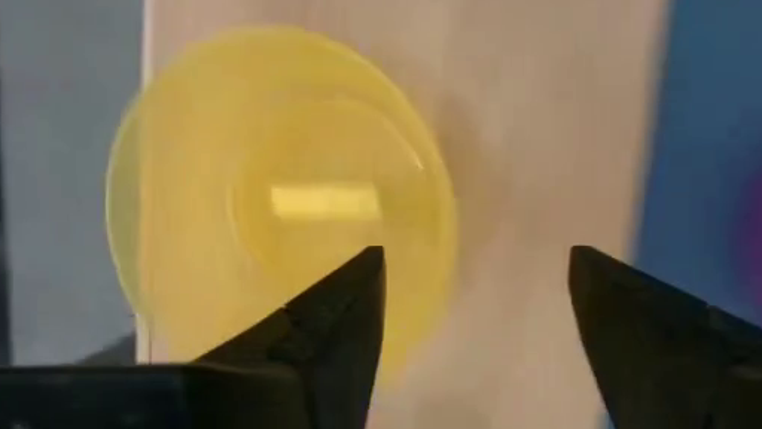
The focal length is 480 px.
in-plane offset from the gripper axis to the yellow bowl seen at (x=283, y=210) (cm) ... left: 7.4 / down: 2.4
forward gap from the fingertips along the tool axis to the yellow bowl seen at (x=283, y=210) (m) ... 0.089
